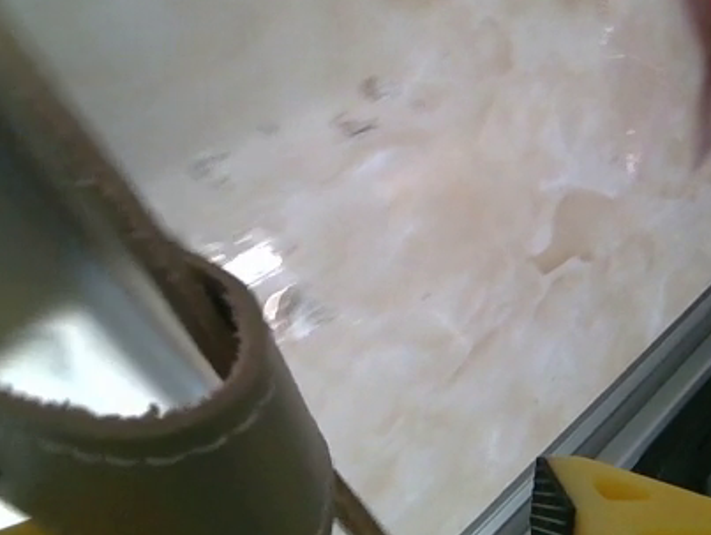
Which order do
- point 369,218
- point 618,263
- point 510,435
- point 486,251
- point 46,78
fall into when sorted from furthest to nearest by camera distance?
point 618,263 > point 510,435 > point 486,251 > point 369,218 > point 46,78

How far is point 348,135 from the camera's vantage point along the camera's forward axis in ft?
0.54

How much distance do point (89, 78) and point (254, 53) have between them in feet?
0.11

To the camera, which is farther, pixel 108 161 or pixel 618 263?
pixel 618 263

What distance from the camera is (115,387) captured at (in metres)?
0.14

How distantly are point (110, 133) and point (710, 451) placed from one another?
31.9 centimetres

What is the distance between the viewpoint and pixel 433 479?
8.32 inches

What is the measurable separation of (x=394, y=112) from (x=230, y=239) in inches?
2.06

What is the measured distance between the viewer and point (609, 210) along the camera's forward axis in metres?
0.24

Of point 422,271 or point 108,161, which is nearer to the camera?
point 108,161

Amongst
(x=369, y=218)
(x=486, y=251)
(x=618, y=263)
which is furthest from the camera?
(x=618, y=263)

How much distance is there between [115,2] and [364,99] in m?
0.06

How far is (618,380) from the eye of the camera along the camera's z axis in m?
0.27

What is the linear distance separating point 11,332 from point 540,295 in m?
0.16

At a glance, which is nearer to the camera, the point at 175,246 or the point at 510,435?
the point at 175,246

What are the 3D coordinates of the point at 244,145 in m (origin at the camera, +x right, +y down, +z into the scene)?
(-0.023, -0.026, 0.147)

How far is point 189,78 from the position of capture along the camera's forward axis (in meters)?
0.14

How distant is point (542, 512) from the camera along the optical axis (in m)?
0.09

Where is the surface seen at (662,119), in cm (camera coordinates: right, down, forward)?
(11.5, -5.6, 25.1)

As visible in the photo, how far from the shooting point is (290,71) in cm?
15.0

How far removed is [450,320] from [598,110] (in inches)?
3.51

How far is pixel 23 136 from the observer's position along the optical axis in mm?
121

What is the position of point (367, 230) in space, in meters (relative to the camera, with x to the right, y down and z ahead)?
(0.003, -0.009, 0.174)
